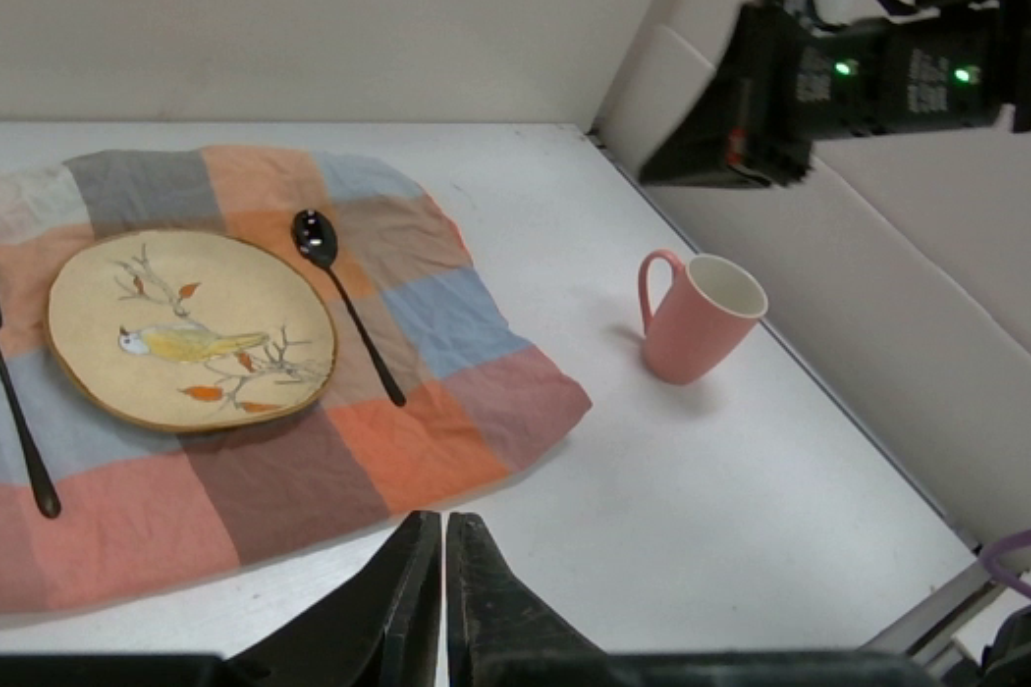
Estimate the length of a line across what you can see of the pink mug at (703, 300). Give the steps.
Actual size: about 10.8 cm
Edge pixels: (703, 256), (703, 375)
Apparent size = 375 - 256 = 119 px
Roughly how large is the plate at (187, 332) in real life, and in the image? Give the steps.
Actual size: about 19.5 cm
Edge pixels: (48, 330), (334, 330)
Apparent size = 334 - 48 = 286 px
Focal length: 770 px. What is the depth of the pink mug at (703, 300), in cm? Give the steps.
Distance = focal length * actual size / apparent size = 770 * 10.8 / 119 = 69.9 cm
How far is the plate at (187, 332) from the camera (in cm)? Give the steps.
Distance = focal length * actual size / apparent size = 770 * 19.5 / 286 = 52.5 cm
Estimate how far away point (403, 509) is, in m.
0.524
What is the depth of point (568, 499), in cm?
59.4
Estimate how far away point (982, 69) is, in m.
0.348
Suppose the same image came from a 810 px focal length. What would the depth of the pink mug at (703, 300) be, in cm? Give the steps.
Distance = focal length * actual size / apparent size = 810 * 10.8 / 119 = 73.5 cm
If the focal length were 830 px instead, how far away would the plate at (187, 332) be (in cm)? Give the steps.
Distance = focal length * actual size / apparent size = 830 * 19.5 / 286 = 56.6 cm
